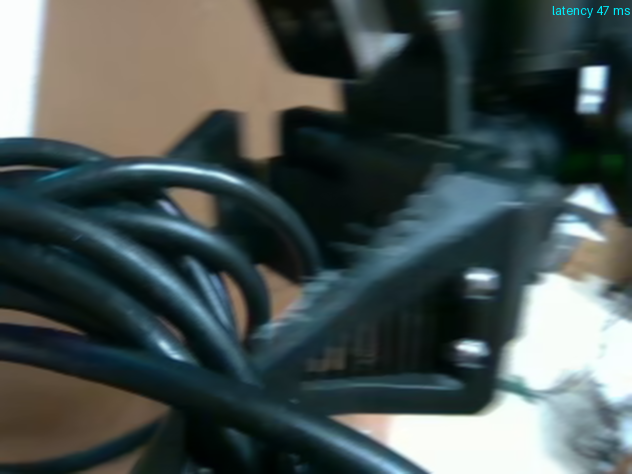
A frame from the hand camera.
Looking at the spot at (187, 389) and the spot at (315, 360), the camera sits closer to the spot at (187, 389).
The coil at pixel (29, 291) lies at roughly 77 millimetres from the camera.
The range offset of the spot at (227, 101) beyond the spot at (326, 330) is 754 millimetres.
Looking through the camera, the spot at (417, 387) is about 145 millimetres away.
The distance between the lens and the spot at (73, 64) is 926 millimetres.
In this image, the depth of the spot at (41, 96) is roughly 963 millimetres.
